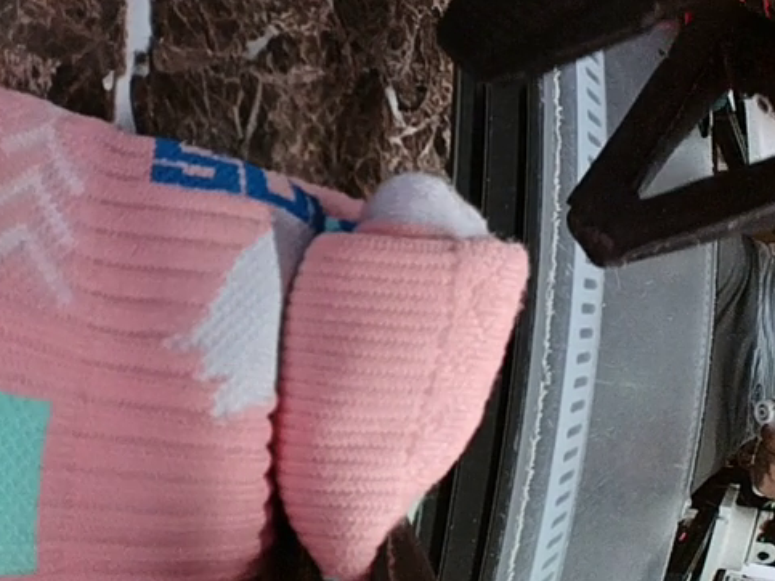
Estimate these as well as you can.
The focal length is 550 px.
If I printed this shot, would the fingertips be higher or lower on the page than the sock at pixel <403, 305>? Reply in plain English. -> In the shot, the fingertips appear lower than the sock at pixel <403, 305>.
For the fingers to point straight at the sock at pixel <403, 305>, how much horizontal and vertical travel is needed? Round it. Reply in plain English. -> 0.01 m right and 0.04 m up.
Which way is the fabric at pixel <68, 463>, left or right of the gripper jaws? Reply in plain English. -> Pretty sure it's left.
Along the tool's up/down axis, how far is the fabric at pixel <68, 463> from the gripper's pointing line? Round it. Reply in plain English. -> Roughly 0.04 m up.
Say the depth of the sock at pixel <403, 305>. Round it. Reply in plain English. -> The depth is 0.08 m.
